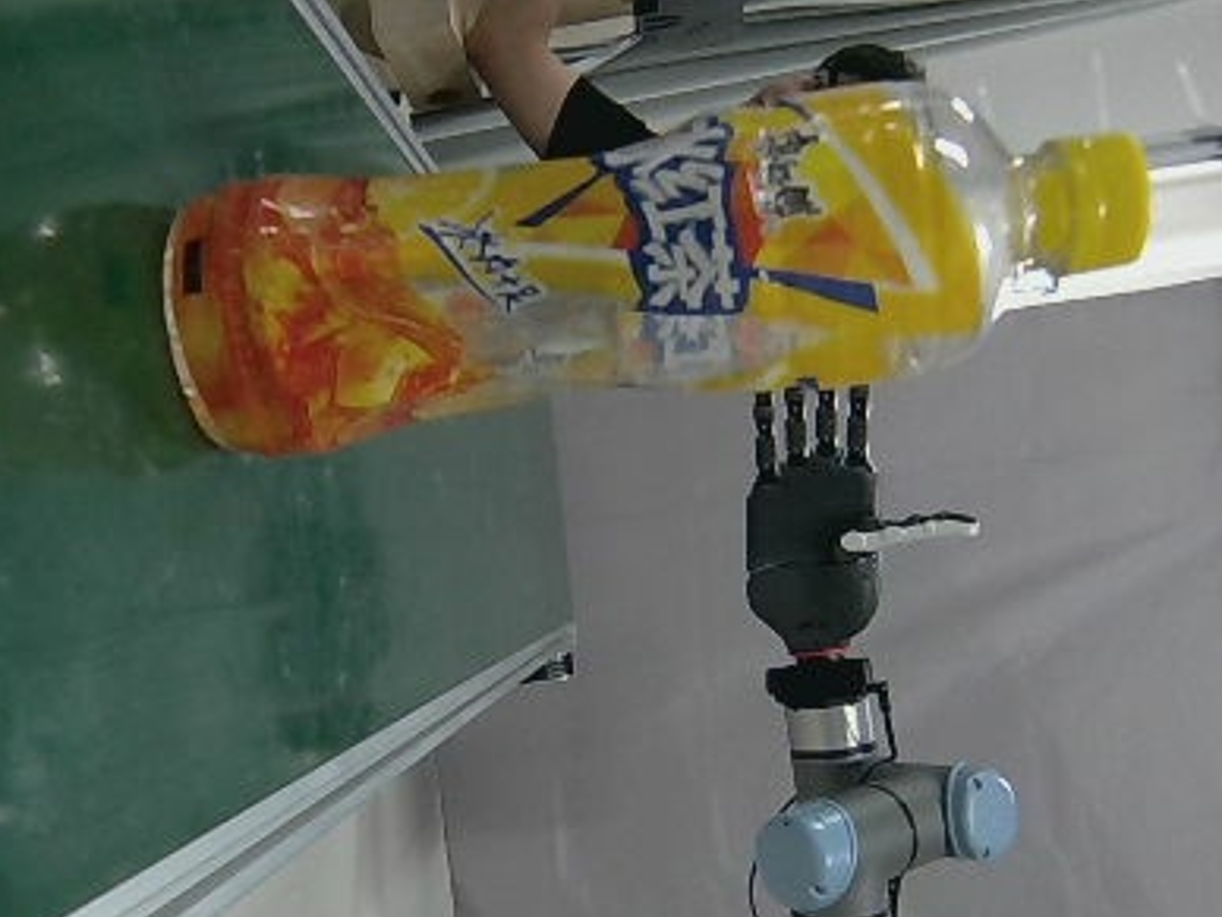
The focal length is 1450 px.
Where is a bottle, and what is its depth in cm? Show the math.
Position in the image: (833, 237)
Endpoints: (167, 320), (1148, 199)
Apparent size = sqrt((1148 - 167)^2 + (320 - 199)^2) = 988 px
Actual size ≈ 22.1 cm
Distance = focal length * actual size / apparent size = 1450 * 22.1 / 988 = 32.4 cm
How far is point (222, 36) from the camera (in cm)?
39.4
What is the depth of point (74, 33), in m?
0.29
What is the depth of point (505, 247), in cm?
33.4
